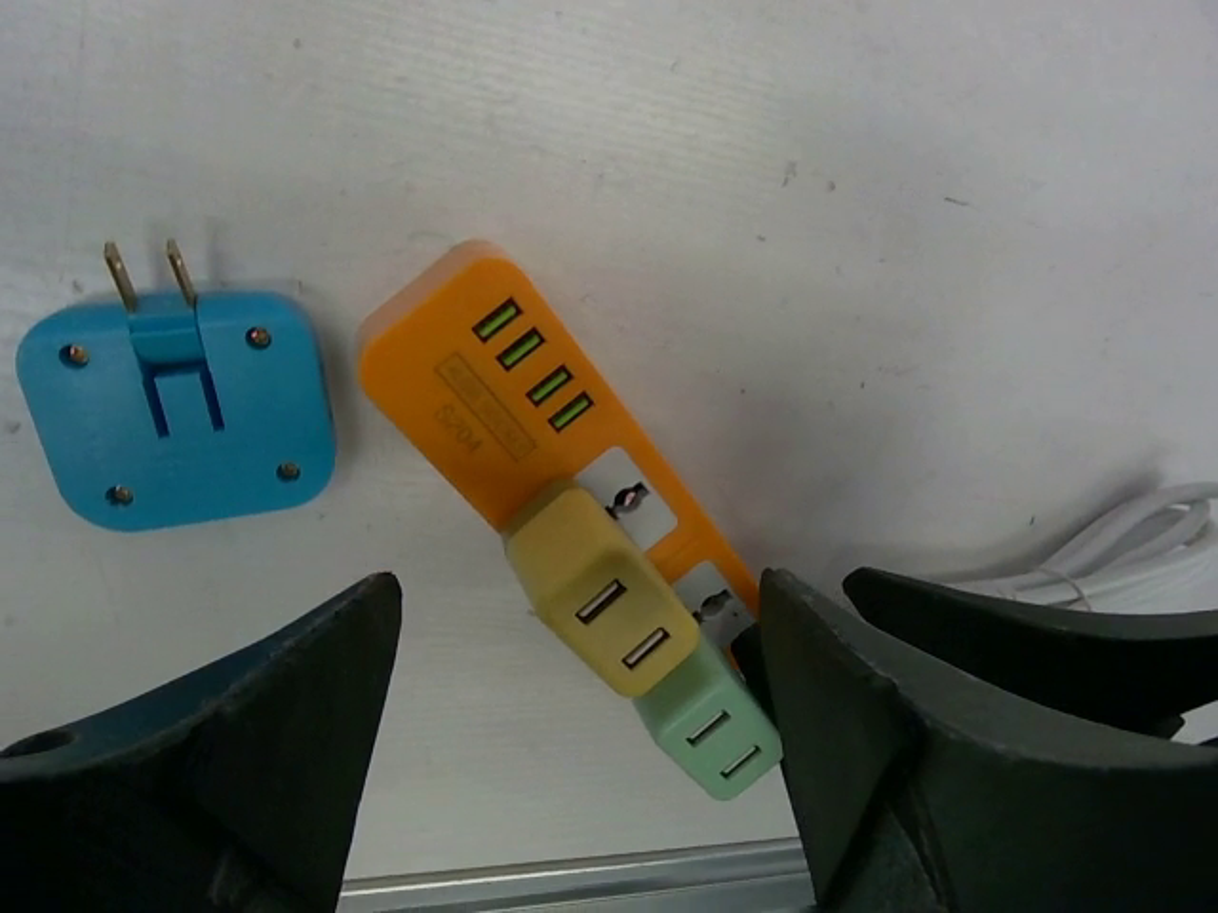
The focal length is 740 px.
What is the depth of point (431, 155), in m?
0.191
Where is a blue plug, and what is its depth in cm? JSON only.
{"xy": [179, 407], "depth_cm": 18.1}
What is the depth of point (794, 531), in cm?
27.1
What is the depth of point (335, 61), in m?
0.178
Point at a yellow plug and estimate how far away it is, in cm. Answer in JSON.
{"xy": [594, 588], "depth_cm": 16.5}
